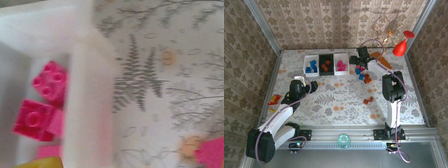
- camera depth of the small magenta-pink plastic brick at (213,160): 6 inches
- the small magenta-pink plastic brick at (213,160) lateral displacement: 2 inches to the right
